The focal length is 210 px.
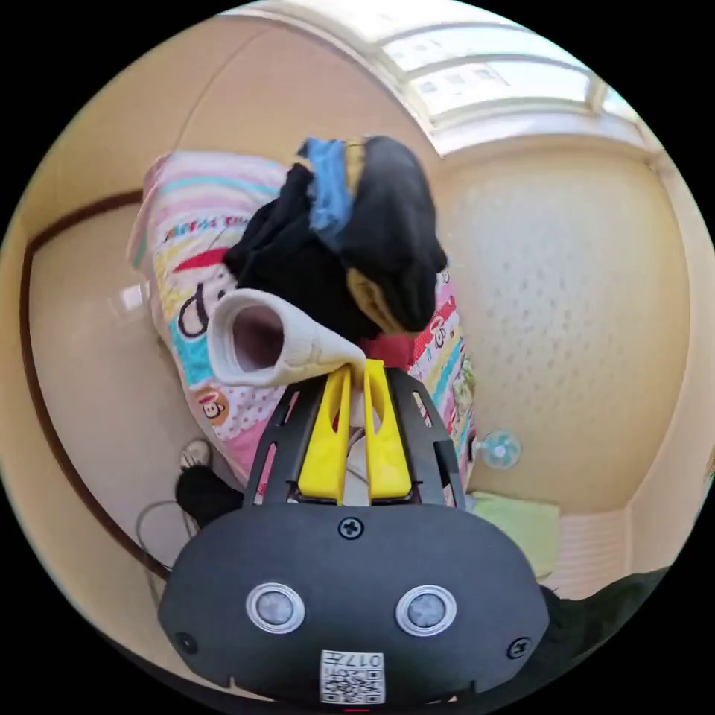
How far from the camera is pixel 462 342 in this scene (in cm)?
160.0

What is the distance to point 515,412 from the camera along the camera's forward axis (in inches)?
62.69

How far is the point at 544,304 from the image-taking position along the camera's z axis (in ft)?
3.72

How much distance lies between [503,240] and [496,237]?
5.1 cm

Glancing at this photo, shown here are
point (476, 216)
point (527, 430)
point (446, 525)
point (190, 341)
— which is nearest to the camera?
point (446, 525)

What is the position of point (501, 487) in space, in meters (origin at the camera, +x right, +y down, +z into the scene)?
(1.689, 1.463, 1.928)

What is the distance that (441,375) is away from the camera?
1.14 m

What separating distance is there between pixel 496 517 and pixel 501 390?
156.2 centimetres

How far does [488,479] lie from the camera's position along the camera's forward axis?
1.98 m

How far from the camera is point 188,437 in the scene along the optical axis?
0.68 metres

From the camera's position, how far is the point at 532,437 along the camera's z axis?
1563mm

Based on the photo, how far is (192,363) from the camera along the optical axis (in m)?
0.27

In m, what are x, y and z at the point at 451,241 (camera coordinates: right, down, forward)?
(0.675, -0.912, 1.316)

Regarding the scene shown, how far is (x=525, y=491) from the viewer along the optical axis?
69.28 inches

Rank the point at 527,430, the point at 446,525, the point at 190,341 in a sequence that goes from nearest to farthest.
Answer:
the point at 446,525, the point at 190,341, the point at 527,430

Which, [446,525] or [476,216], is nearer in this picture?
[446,525]

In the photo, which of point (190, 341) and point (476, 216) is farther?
point (476, 216)

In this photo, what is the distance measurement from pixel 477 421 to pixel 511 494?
122.3 centimetres

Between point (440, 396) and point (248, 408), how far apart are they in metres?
1.01

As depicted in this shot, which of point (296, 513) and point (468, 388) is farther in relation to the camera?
point (468, 388)

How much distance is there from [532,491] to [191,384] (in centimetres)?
308.1

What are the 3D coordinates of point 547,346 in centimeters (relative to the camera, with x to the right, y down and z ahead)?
(144.2, -14.2, 123.3)

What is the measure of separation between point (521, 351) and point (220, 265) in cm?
186.3
